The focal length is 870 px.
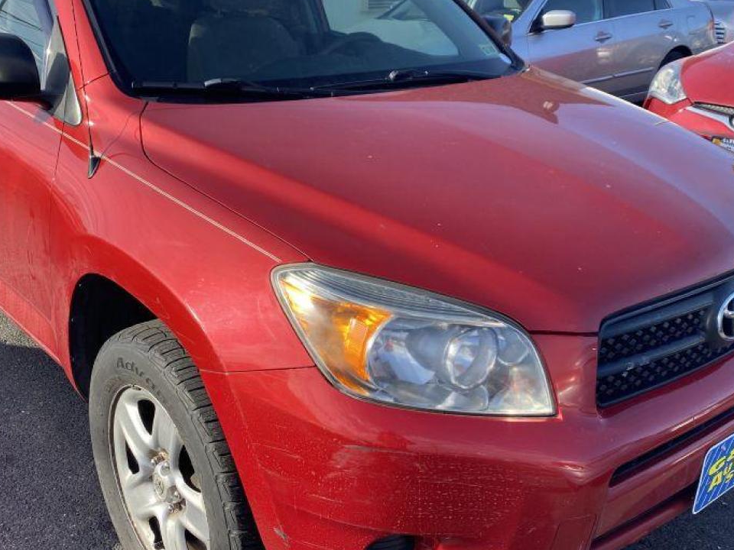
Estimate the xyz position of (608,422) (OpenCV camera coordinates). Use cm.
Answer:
(49, 30, 179)

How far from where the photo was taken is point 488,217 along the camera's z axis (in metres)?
1.99

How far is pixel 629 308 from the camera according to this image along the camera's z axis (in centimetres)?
186

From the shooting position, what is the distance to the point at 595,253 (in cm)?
193

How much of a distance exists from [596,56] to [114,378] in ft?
21.8

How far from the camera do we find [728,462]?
6.93ft

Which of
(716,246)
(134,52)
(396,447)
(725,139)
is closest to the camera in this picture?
(396,447)

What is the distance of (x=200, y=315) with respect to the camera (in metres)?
1.86

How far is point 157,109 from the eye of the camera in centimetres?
233

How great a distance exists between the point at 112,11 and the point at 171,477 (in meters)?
1.38

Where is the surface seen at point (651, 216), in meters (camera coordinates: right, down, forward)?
(0.69, -0.14, 2.13)

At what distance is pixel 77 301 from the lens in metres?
2.40

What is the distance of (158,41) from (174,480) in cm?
131

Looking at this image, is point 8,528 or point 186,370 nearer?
point 186,370

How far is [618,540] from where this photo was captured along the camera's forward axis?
6.35ft

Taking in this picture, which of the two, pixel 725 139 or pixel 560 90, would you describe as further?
pixel 725 139

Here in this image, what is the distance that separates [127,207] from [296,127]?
19.9 inches

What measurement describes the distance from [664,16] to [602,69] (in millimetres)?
1288

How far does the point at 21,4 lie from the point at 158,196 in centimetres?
115

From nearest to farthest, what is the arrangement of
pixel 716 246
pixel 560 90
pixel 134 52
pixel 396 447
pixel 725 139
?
1. pixel 396 447
2. pixel 716 246
3. pixel 134 52
4. pixel 560 90
5. pixel 725 139

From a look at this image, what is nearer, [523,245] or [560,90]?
[523,245]

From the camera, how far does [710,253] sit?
2082 mm

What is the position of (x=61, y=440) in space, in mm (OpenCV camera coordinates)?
(-1101, 597, 3110)
